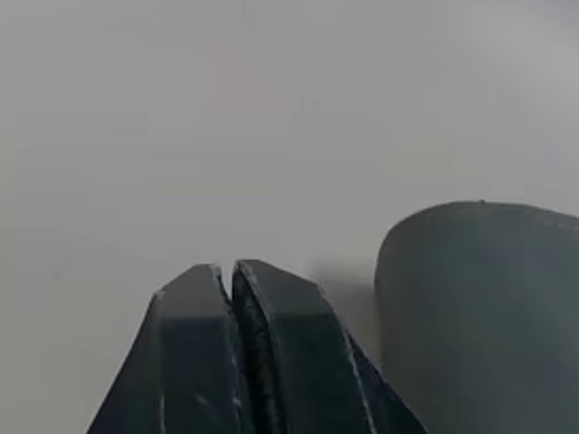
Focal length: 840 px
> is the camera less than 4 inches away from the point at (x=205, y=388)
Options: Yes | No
Yes
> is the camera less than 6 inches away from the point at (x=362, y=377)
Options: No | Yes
Yes
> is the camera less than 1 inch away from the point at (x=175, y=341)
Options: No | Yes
No
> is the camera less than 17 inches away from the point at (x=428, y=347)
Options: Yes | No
Yes
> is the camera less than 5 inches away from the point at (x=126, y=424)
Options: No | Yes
Yes
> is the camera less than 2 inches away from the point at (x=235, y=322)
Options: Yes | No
No
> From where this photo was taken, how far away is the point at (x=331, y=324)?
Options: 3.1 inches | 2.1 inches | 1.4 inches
3.1 inches
